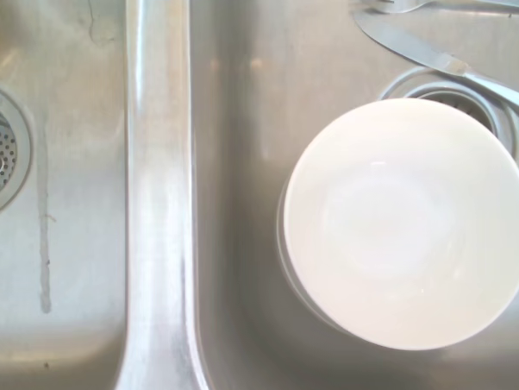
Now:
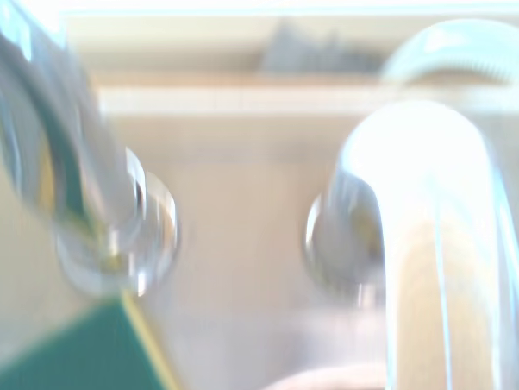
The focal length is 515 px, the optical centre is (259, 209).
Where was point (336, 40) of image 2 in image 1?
out of view
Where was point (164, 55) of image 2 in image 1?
out of view
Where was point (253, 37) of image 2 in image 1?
out of view
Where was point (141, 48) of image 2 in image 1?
out of view
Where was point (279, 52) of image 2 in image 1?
out of view
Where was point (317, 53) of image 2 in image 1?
out of view
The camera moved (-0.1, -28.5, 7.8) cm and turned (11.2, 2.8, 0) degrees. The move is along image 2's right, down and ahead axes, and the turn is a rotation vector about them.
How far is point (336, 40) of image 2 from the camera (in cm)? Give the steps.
In image 1: out of view, so can't triangulate
Estimated depth: about 35.7 cm
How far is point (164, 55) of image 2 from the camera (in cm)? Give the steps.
In image 1: out of view, so can't triangulate
Estimated depth: about 35.1 cm
